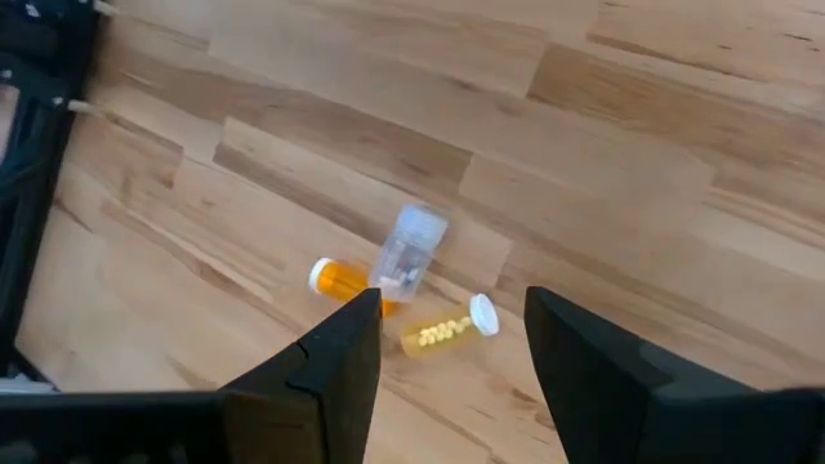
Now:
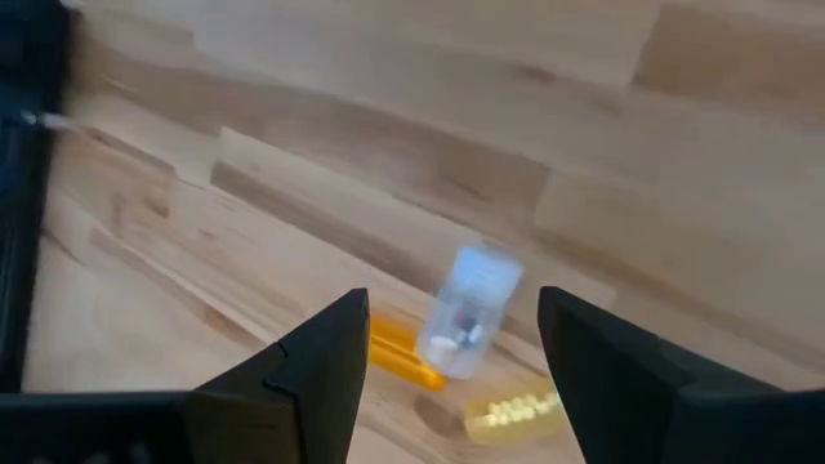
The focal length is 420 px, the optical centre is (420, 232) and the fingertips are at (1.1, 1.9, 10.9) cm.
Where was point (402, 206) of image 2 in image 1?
[364, 179]
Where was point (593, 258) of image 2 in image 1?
[498, 218]
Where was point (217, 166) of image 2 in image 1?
[219, 148]
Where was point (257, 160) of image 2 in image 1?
[253, 143]
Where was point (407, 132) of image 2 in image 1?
[372, 124]
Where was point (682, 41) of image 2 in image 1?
[561, 70]
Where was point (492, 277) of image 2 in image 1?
[425, 232]
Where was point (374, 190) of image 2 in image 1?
[344, 167]
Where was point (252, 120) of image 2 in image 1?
[251, 112]
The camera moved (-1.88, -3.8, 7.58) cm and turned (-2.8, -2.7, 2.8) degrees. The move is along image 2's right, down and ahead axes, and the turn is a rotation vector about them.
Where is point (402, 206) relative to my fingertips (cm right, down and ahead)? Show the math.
Same point in image 1: (364, 179)
Lens distortion: small
Without the rotation = (364, 179) rotated by (2.8, 2.7, -2.8) degrees = (381, 161)
Disparity in y = 161 − 206 = -45 px
Pixels from centre = 161 − 232 = -71 px
Depth = (focal length × move down − pixels from centre × move ahead) ÷ disparity = (420 × (-3.8) − (-71) × 7.58) ÷ (-45) = (-1596 − (-538.18)) ÷ (-45) = -1057.82 ÷ (-45) = 23.5 cm
Right of the camera = (x − centre x) × depth ÷ focal length = (402 − 420) × 23.5 ÷ 420 = -1.0 cm
Down from the camera = (y − centre y) × depth ÷ focal length = (206 − 232) × 23.5 ÷ 420 = -1.5 cm
Offset = (right, down, depth) − fingertips = (-1.0, -1.5, 23.5) − (1.1, 1.9, 10.9) = (-2.1, -3.4, 12.6) cm
Would the fingertips close on that exact spot? no
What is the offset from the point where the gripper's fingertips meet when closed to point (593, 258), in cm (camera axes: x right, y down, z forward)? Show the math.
Same point in image 1: (498, 218)
Lens distortion: small
Without the rotation = (498, 218) rotated by (2.8, 2.7, -2.8) degrees = (518, 193)
Disparity in x = 518 − 593 = -75 px
Pixels from centre = 518 − 420 = 98 px
Depth = (focal length × move right − pixels from centre × move ahead) ÷ disparity = (420 × (-1.88) − 98 × 7.58) ÷ (-75) = (-789.6 − 742.84) ÷ (-75) = -1532.44 ÷ (-75) = 20.4 cm
Right of the camera = (x − centre x) × depth ÷ focal length = (593 − 420) × 20.4 ÷ 420 = 8.4 cm
Down from the camera = (y − centre y) × depth ÷ focal length = (258 − 232) × 20.4 ÷ 420 = 1.3 cm
Offset = (right, down, depth) − fingertips = (8.4, 1.3, 20.4) − (1.1, 1.9, 10.9) = (7.3, -0.6, 9.5) cm
Would the fingertips close on that exact spot? no
